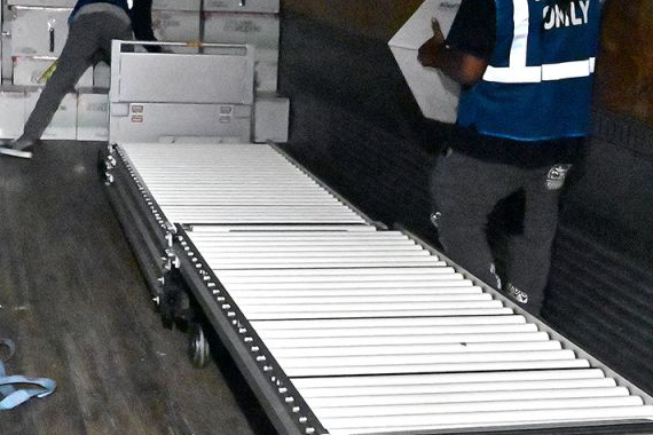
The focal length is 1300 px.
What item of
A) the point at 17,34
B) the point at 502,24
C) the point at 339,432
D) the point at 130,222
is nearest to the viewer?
the point at 339,432

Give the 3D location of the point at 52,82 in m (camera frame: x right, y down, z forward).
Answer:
(-1.71, -0.84, 8.08)

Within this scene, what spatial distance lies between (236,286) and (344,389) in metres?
0.92

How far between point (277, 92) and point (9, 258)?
3.69 meters

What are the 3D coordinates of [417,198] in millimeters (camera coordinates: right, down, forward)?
(424, -89, 6060)

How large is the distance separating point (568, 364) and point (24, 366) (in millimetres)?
1990

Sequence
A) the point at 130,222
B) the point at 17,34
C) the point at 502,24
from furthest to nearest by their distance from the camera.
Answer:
the point at 17,34, the point at 130,222, the point at 502,24

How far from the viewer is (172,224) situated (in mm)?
4658

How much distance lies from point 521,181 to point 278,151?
8.37 ft

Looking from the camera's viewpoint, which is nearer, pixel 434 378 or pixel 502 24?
pixel 434 378

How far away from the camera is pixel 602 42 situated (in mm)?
4312

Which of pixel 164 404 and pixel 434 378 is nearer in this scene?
pixel 434 378

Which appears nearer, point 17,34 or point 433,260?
point 433,260

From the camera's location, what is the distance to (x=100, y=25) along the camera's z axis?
7802 millimetres

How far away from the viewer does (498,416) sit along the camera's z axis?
9.33 feet

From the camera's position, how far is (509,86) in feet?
13.0

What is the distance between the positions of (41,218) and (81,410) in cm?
251

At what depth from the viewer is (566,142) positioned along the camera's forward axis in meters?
4.09

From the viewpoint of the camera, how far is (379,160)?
667cm

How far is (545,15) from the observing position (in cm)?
387

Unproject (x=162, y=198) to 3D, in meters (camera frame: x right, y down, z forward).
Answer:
(-0.65, -0.08, 5.18)

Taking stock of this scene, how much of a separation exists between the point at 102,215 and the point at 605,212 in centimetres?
305

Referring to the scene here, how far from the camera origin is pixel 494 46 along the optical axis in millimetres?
3895
